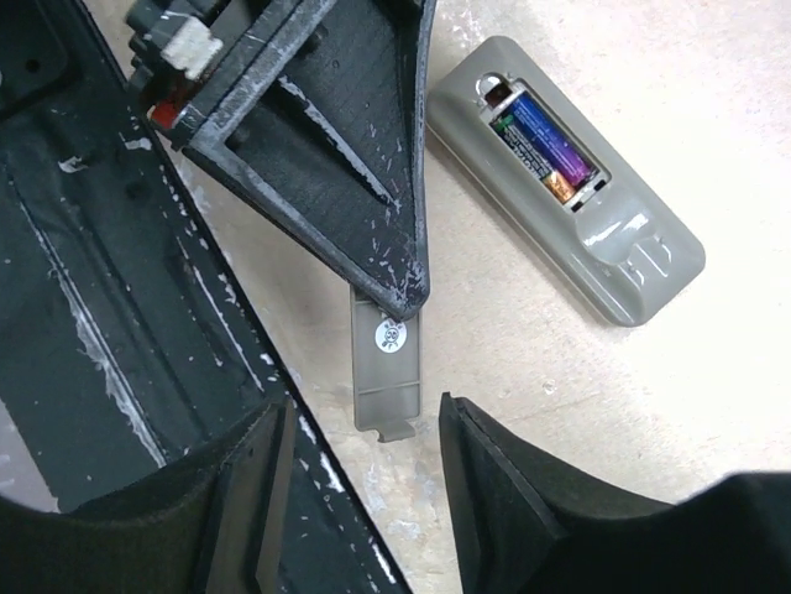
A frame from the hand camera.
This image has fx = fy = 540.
### After an up-down flip of the picture, where would the black mounting rail seen at (88, 322) sit relative to the remote control seen at (632, 254): left or right?
Left.

### If image x increased to the left instead, would the x of the remote control seen at (632, 254) minus the x of the black mounting rail seen at (88, 322) be positive or negative?
Negative.

